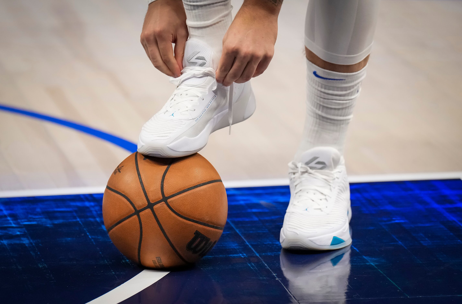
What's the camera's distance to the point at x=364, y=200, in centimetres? 178.3 cm
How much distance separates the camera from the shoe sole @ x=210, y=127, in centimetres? 142.8 cm
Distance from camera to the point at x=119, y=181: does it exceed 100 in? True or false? false
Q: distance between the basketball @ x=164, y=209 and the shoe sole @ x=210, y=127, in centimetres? 21.5 cm
